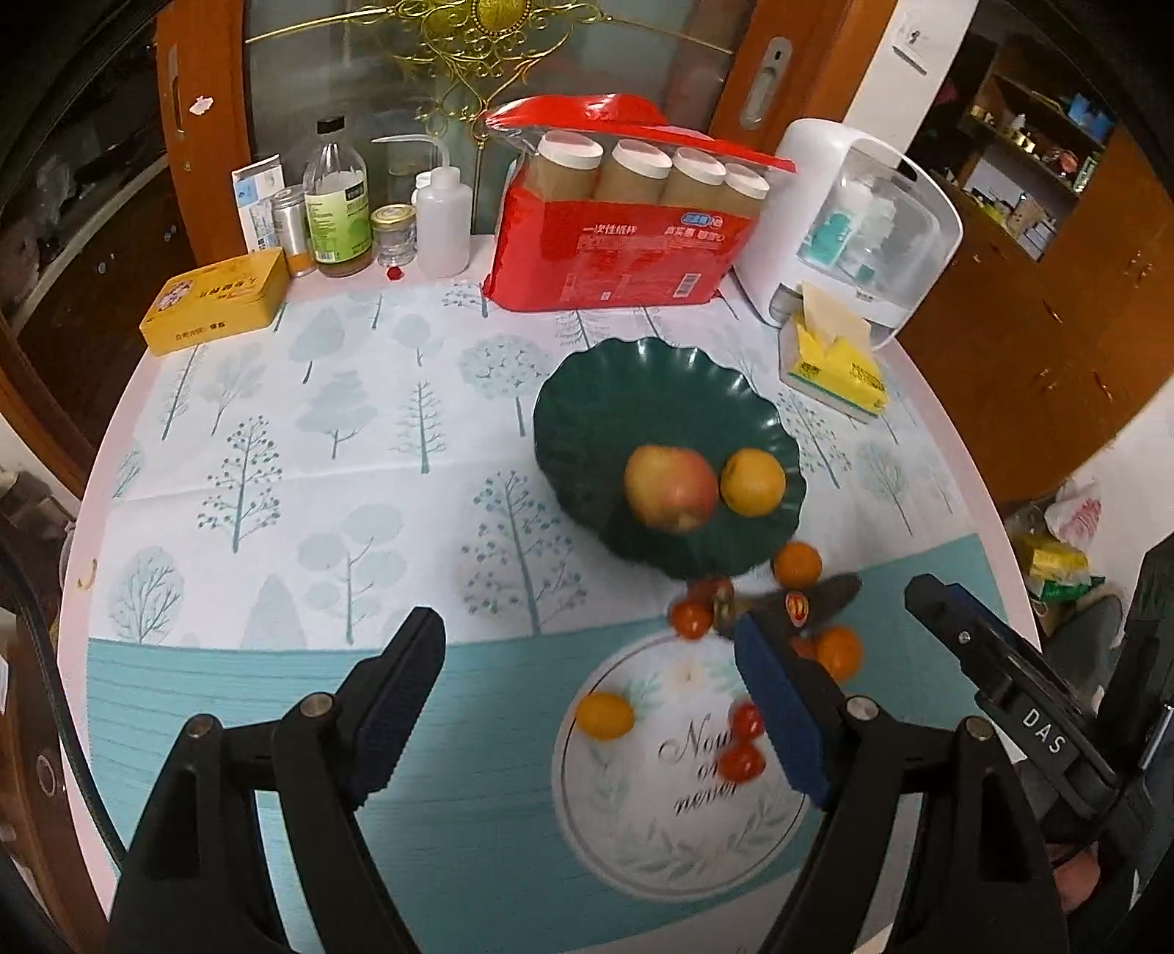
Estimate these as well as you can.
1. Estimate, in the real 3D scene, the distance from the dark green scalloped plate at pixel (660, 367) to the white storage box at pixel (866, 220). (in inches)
15in
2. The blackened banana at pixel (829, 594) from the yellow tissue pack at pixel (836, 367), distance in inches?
11in
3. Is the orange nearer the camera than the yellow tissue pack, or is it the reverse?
The orange
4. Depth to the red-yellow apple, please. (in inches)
11in
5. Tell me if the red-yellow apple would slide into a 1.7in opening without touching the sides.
No
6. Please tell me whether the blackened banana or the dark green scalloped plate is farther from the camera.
The dark green scalloped plate
